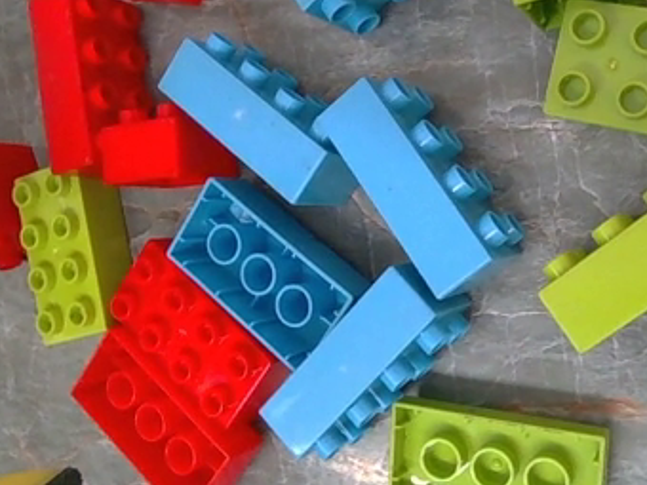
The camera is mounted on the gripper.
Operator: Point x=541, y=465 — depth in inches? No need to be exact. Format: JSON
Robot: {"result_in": 8}
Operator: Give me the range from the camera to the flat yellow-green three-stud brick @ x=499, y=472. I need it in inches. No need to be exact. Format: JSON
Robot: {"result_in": 8}
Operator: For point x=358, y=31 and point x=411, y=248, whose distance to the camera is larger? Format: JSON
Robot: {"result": "point x=358, y=31"}
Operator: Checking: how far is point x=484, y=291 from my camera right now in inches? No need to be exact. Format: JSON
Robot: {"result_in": 9}
